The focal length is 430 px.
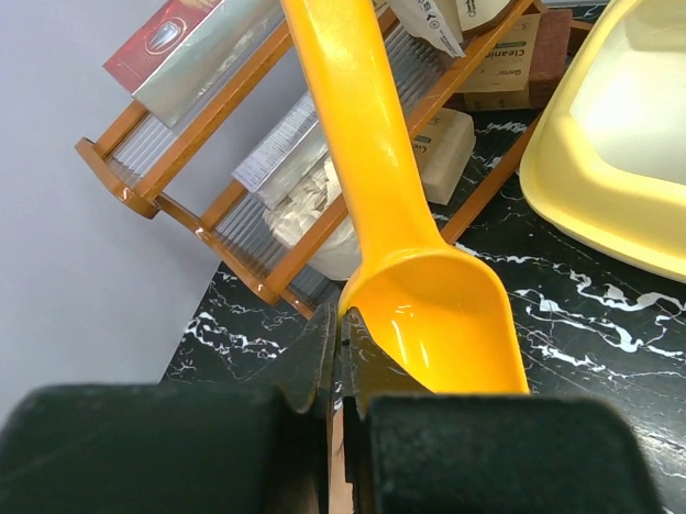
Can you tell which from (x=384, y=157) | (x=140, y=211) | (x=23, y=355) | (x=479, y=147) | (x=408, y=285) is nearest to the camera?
(x=384, y=157)

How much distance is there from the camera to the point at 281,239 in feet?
1.477

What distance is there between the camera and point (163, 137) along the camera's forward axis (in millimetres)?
343

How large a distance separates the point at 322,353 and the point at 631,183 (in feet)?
1.068

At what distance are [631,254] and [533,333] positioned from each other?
0.125 metres

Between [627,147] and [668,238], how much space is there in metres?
0.187

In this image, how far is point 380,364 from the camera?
0.305 feet

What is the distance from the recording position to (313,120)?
42.0cm

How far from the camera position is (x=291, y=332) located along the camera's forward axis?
0.114 metres

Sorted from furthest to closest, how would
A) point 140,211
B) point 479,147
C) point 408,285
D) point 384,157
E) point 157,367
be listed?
point 157,367 → point 479,147 → point 140,211 → point 408,285 → point 384,157

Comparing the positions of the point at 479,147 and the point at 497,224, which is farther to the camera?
the point at 479,147

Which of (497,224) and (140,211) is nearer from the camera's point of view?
(140,211)

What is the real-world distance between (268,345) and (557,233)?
1.227 ft

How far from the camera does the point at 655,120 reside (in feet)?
1.555

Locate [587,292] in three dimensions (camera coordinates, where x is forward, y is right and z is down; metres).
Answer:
(0.436, 0.251, 0.037)

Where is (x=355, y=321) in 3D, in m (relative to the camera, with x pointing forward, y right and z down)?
(0.124, 0.004, 0.019)

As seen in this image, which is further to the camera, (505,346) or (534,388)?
(534,388)

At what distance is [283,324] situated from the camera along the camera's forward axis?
56.4 centimetres

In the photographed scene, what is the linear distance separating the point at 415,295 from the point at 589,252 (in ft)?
1.253

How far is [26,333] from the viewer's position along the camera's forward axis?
1.475 feet

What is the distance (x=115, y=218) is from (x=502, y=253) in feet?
1.484

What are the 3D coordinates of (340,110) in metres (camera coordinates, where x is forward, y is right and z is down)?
(0.116, -0.001, -0.040)

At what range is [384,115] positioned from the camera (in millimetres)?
117
